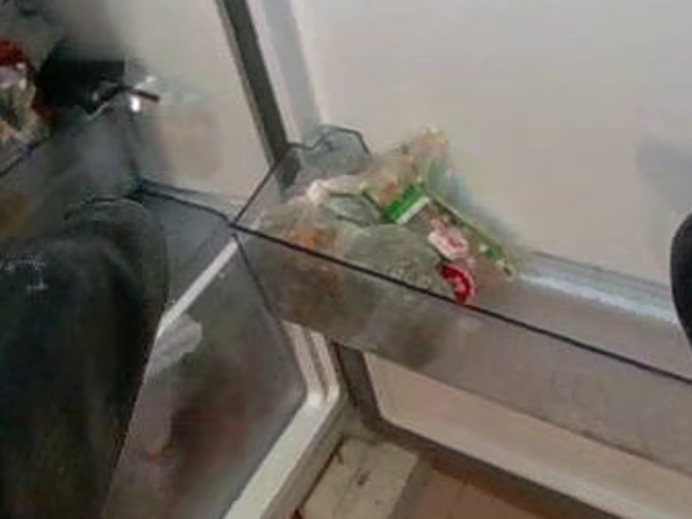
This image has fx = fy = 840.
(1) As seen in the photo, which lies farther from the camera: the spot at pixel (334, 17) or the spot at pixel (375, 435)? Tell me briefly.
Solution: Probably the spot at pixel (375, 435).
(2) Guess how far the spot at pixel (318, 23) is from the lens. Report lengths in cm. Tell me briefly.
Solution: 55.0cm.
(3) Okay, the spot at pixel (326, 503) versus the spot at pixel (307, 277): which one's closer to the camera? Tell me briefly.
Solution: The spot at pixel (307, 277).
